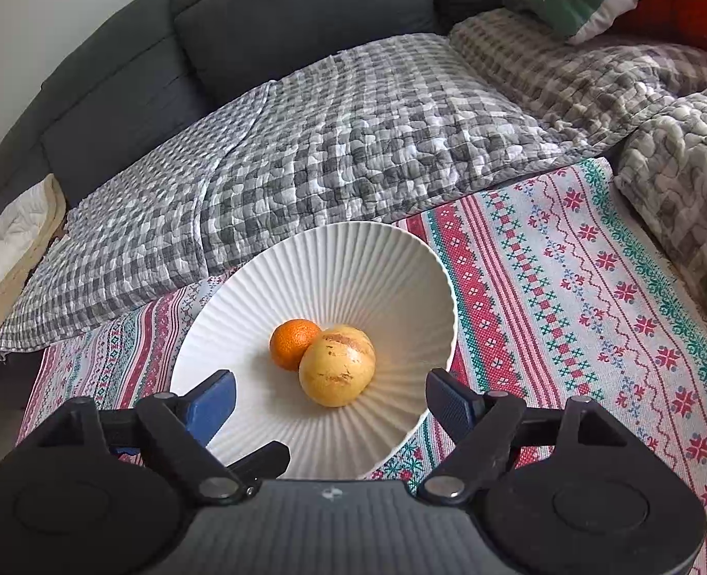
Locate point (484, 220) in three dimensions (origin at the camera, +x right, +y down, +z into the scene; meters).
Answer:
(0.096, -0.048, 0.267)

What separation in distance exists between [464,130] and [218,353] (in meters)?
0.276

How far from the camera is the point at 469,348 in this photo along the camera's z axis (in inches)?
8.99

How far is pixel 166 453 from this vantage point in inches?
2.51

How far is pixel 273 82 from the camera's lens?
0.681 meters

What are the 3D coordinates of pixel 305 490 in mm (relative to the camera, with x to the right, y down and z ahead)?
(-8, 33, 56)

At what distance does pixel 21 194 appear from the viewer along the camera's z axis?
87.6 cm

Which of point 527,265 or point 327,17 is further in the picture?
point 327,17

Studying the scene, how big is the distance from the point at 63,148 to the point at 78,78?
214 mm

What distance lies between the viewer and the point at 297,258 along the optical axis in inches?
12.10

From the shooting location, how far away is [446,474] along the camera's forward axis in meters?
0.061

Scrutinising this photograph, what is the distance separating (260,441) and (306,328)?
0.262 feet

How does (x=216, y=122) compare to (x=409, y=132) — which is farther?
(x=216, y=122)

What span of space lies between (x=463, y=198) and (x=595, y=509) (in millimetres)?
275

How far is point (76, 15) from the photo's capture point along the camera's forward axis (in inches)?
28.70

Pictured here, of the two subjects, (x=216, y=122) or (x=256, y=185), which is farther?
(x=216, y=122)

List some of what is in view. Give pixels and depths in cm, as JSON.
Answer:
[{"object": "checked quilt", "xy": [334, 142], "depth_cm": 36.1}, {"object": "larger yellow round fruit", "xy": [337, 367], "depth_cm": 21.0}, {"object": "white ribbed plate", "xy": [360, 256], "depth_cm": 28.1}, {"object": "small orange mandarin", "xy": [294, 343], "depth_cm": 24.6}]

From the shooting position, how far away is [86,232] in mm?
575
